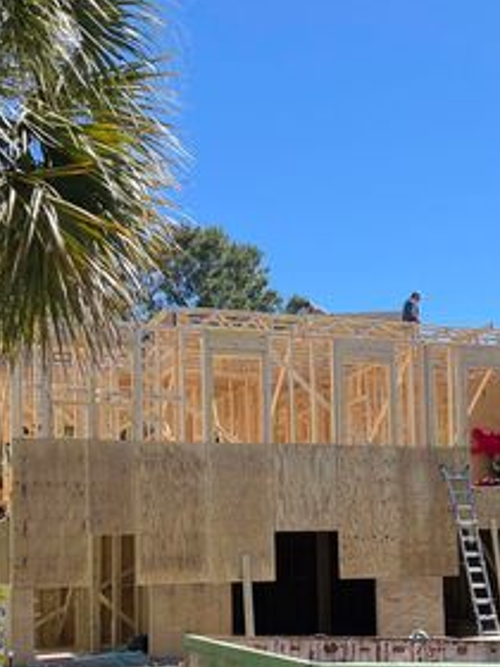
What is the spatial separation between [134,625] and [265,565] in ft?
18.3

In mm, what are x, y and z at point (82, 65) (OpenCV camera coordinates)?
(-1050, -1672, 7598)

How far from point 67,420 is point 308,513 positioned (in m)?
4.91

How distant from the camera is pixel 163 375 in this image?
21.9m

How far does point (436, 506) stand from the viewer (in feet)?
65.8

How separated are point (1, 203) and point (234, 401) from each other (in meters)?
16.9

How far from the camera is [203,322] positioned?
2010cm

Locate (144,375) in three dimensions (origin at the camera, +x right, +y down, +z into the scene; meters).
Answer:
(-1.86, 0.76, 20.42)

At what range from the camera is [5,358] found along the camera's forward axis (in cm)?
819

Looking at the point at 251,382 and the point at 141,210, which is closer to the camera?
the point at 141,210

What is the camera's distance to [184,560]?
18.4m

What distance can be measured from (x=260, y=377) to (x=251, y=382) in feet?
6.60

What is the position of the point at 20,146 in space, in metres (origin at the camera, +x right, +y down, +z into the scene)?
(-1.41, -1.14, 7.39)

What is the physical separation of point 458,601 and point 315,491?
4988mm

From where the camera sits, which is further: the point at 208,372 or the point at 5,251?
the point at 208,372

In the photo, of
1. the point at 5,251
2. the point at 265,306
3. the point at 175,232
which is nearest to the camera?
the point at 5,251

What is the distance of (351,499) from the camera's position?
1962 centimetres

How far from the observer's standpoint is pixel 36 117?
296 inches

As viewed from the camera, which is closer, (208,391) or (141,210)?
(141,210)

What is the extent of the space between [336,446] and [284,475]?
3.59 ft

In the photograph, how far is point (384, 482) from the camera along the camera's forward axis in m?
19.9

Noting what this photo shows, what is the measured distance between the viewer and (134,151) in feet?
25.9

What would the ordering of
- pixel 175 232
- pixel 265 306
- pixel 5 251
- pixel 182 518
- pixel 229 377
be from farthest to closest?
pixel 265 306
pixel 229 377
pixel 182 518
pixel 175 232
pixel 5 251
